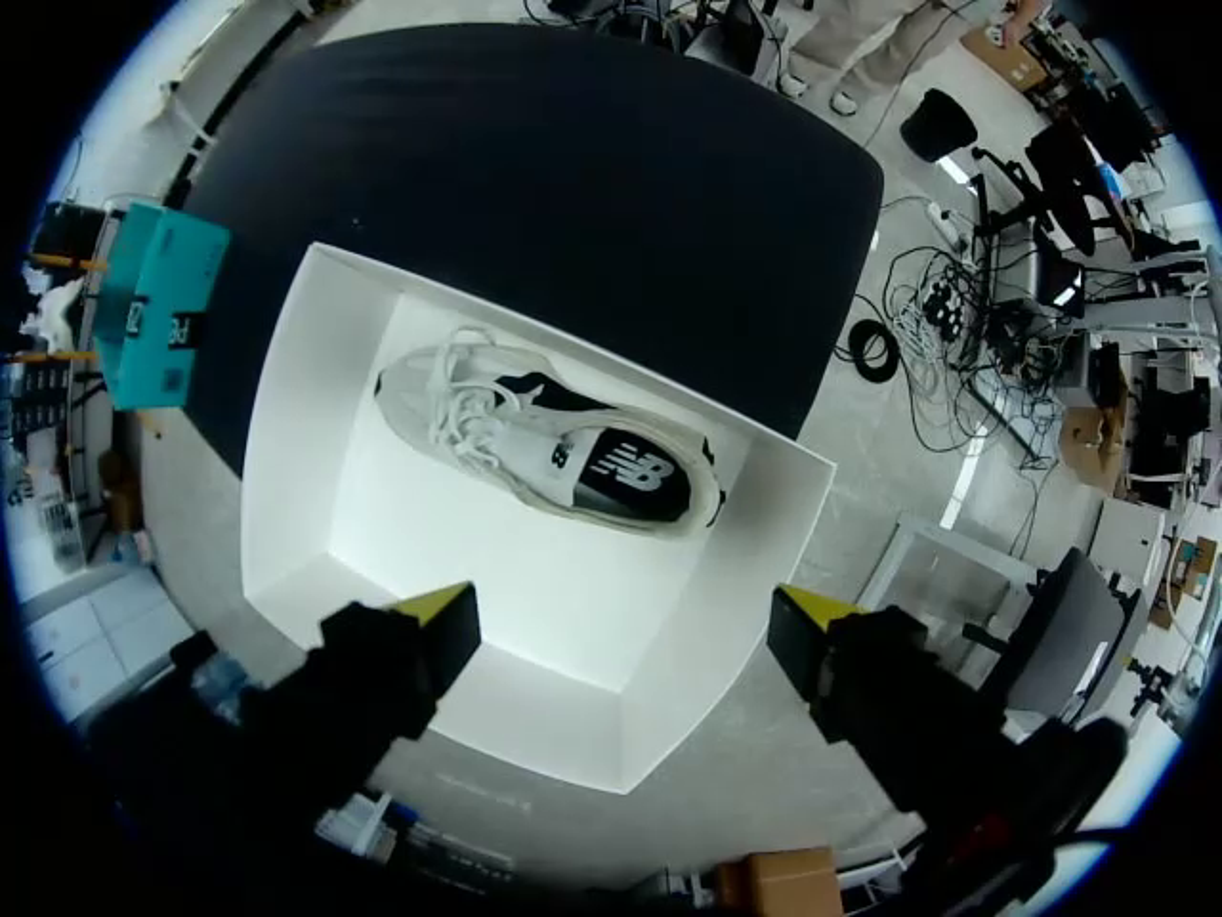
Compute the depth of the white shoe at (482, 405) in camera coordinates.
[A] 26.4 cm
[B] 174.8 cm
[C] 49.6 cm
[D] 93.1 cm
Answer: [A]
Please check if the white shoe at (482, 405)'s width goes beyond 4.2 cm.
[A] No
[B] Yes
Answer: [B]
